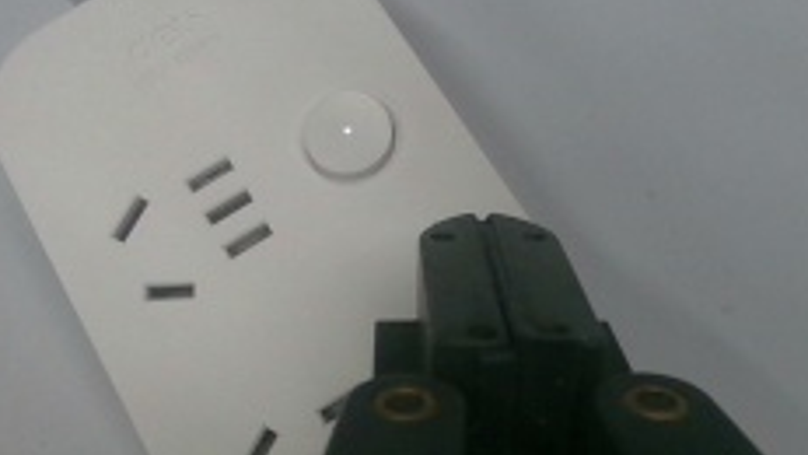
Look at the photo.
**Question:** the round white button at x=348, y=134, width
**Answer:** 0.6 inches

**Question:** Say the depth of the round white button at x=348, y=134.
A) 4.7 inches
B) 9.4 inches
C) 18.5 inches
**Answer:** A

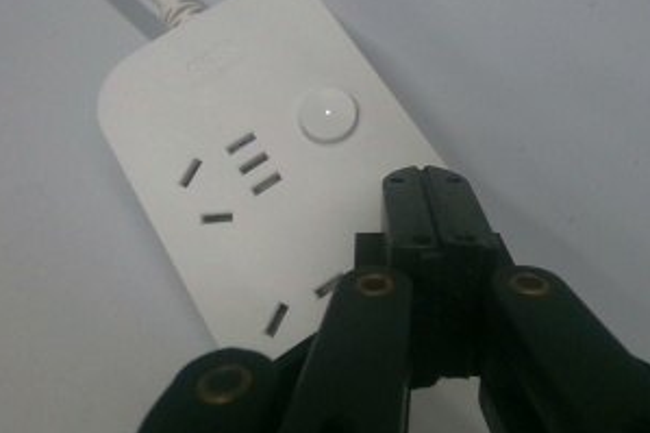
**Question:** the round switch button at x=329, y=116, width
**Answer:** 0.6 inches

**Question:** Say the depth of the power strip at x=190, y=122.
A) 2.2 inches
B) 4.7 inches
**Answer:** B

